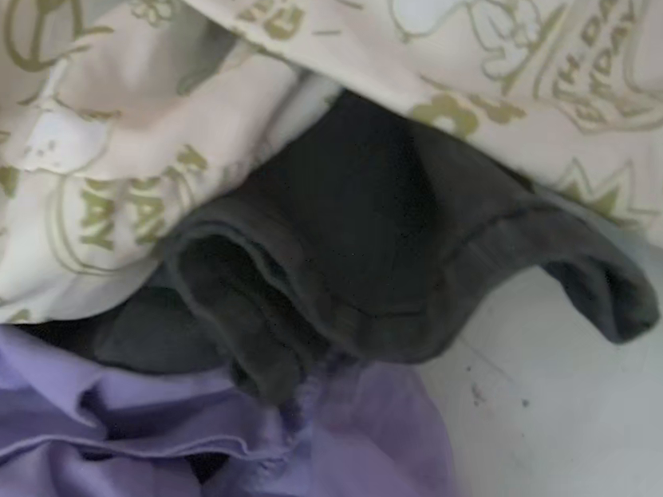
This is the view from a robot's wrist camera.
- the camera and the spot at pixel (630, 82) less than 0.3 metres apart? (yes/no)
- Yes
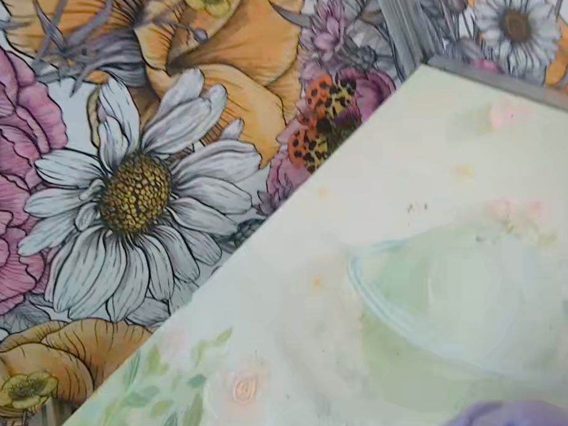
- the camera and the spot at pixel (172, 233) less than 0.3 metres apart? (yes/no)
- No
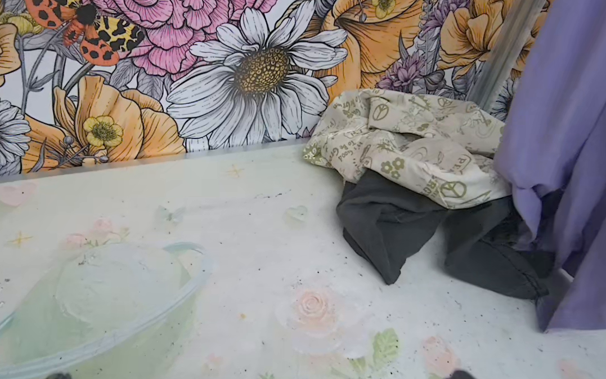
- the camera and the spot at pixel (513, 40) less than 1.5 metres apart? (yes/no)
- Yes
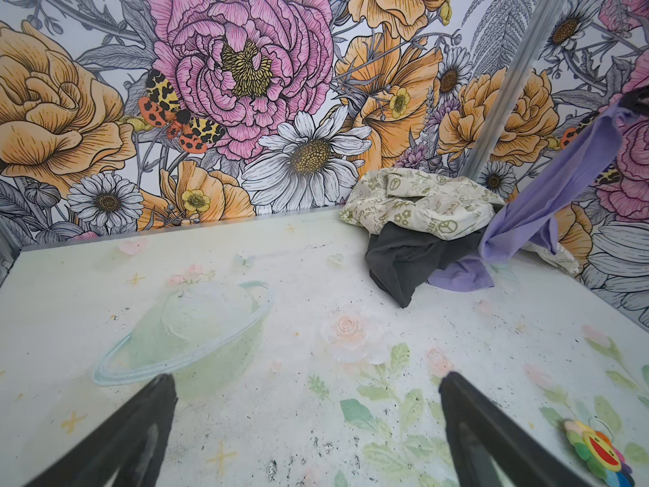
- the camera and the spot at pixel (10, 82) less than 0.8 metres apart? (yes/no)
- Yes
